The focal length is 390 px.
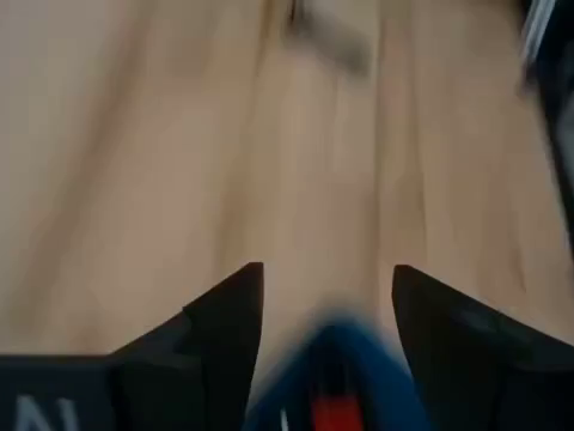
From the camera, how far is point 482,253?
34.8 cm

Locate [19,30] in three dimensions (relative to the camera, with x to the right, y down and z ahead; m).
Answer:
(-0.266, -0.184, 0.393)

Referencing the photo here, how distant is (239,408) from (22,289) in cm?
27.7

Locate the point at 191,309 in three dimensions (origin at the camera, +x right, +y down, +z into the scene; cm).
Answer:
(-1.9, 1.9, 7.7)

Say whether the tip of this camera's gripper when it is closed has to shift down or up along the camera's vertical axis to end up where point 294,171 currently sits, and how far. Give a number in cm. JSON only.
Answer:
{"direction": "up", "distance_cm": 6.1}

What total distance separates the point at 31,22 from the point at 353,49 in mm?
339

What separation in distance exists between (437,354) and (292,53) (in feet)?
1.334

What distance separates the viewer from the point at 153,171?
343 mm

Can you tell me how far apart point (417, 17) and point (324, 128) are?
23.0 centimetres

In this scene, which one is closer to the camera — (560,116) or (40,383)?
(40,383)

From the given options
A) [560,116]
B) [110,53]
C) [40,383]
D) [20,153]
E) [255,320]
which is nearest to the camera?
[40,383]

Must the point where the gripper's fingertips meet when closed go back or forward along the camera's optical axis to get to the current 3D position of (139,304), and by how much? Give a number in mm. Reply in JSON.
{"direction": "forward", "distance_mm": 184}

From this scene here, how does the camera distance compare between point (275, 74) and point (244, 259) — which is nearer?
point (244, 259)

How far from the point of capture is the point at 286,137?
1.240 ft

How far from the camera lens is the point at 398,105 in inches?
16.33

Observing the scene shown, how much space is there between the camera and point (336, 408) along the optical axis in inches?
9.47

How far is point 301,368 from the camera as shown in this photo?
0.893 feet

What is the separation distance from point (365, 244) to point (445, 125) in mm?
177

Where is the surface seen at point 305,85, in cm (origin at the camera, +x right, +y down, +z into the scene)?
(2.0, -13.7, 41.1)

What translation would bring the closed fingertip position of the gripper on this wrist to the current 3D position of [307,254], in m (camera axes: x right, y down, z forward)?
(0.004, 0.013, 0.218)

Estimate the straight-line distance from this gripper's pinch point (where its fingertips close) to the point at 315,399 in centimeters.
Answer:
17.1

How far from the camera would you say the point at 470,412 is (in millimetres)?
68

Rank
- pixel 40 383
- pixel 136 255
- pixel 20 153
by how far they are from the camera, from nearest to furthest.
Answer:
pixel 40 383 → pixel 136 255 → pixel 20 153

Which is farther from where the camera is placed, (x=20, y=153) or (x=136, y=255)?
(x=20, y=153)

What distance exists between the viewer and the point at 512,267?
34.6 cm

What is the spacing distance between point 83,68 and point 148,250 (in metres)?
0.205

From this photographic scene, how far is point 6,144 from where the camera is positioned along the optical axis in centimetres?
33.6
